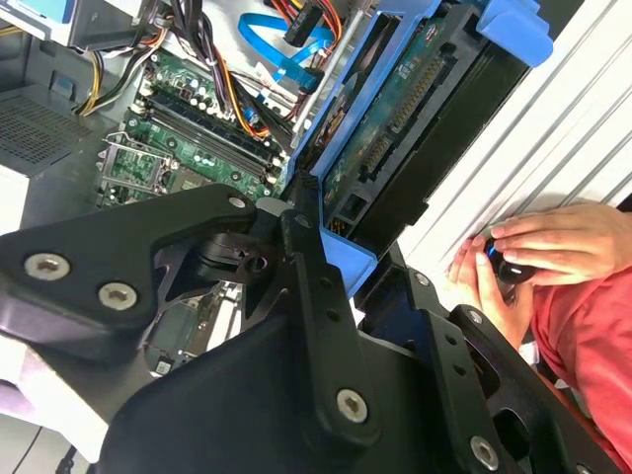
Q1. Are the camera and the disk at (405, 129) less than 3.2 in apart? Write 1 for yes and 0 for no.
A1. 0

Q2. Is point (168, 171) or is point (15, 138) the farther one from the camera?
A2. Of the two, point (168, 171) and point (15, 138), the farther is point (168, 171).

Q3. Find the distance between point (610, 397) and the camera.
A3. The estimated depth of point (610, 397) from the camera is 23.0 in.

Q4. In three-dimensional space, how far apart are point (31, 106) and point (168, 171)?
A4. The actual distance between point (31, 106) and point (168, 171) is close to 5.3 in.

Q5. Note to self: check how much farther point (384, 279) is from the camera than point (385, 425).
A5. The depth of point (384, 279) exceeds that of point (385, 425) by 2.4 in.

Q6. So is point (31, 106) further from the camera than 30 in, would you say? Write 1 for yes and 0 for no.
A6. 0

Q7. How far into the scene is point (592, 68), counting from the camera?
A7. In this image, the depth of point (592, 68) is roughly 15.3 in.

